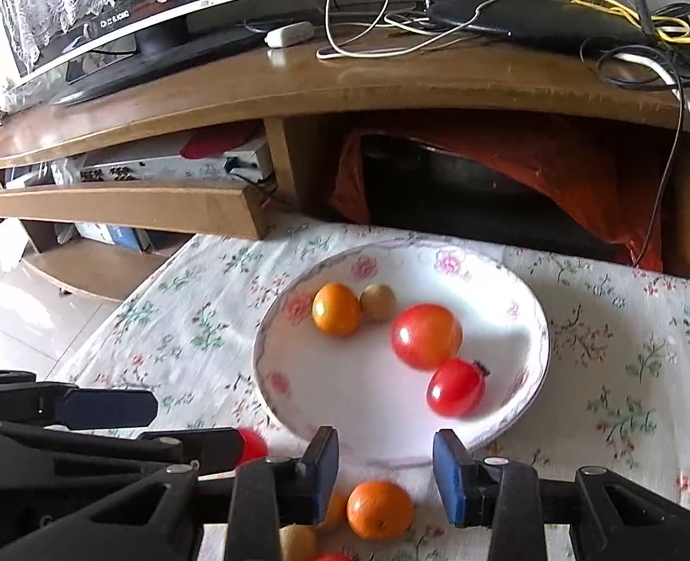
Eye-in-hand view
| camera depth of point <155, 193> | 45 cm |
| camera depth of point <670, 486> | 18 cm |
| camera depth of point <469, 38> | 41 cm |
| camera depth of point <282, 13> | 70 cm |
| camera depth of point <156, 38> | 69 cm |
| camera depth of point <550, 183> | 37 cm |
